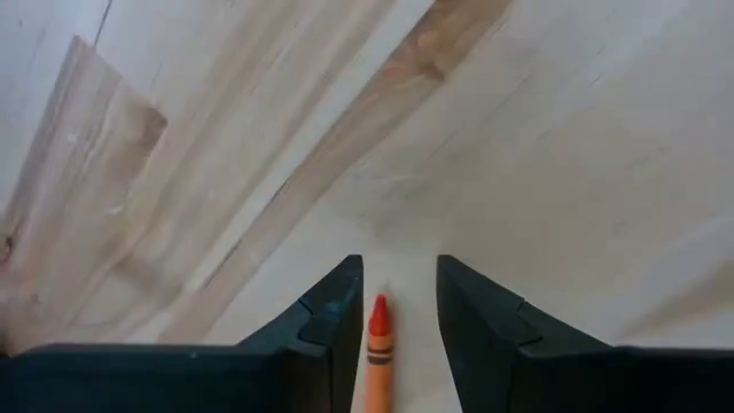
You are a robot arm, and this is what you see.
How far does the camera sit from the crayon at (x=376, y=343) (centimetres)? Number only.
12.7
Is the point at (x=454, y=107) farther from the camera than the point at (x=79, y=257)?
No
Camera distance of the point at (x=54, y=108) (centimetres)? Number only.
13.7
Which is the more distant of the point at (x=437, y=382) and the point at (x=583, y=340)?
point at (x=437, y=382)
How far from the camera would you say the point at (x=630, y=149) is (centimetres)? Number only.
9.3
